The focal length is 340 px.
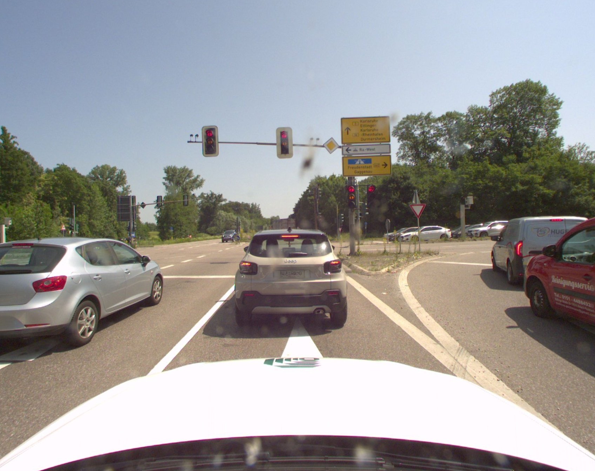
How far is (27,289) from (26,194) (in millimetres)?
77064

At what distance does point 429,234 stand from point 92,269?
2976 cm

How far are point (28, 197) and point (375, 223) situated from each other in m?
63.1

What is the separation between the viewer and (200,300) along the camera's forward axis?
7.38 metres

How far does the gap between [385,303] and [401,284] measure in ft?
8.19

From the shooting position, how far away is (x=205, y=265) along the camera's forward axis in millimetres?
14791

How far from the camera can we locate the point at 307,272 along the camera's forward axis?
5.03m

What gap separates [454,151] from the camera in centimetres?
7320

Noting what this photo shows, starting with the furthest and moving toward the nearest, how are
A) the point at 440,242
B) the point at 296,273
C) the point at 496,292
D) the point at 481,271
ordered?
the point at 440,242 > the point at 481,271 > the point at 496,292 > the point at 296,273

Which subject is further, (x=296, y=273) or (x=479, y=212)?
(x=479, y=212)

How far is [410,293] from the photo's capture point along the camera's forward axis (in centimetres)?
804

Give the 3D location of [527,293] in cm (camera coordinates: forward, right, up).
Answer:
(645, 424, -105)

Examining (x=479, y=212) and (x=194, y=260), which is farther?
(x=479, y=212)

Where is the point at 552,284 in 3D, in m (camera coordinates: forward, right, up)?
(5.54, 4.02, -0.75)

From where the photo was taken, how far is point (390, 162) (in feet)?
55.0

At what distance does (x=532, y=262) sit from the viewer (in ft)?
20.2

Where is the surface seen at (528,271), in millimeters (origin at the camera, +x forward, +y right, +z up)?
(6226, 4119, -620)

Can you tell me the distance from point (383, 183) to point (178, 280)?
51357 millimetres

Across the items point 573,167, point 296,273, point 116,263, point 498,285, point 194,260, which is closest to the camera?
point 296,273

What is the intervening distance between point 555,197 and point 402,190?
19877 millimetres

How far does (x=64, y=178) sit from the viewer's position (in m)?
73.4

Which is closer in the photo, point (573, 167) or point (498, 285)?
point (498, 285)

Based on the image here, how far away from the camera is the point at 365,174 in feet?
55.1
